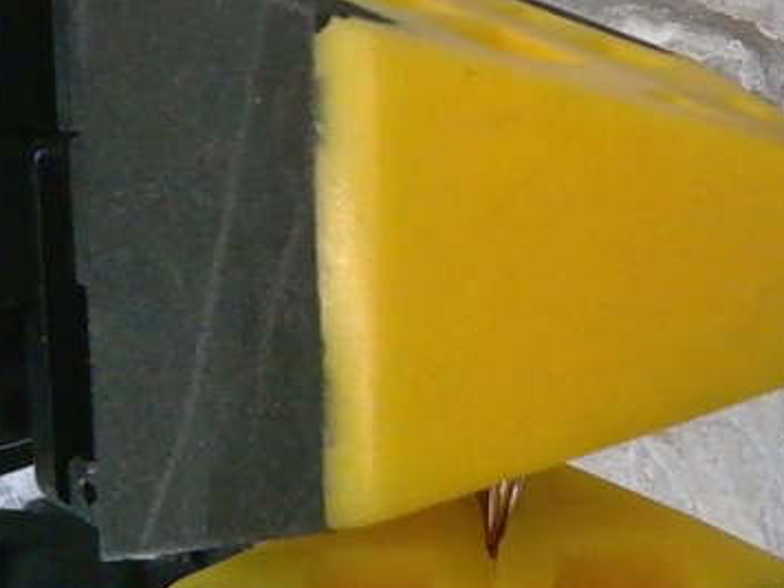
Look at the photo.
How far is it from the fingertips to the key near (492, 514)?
1.7 centimetres

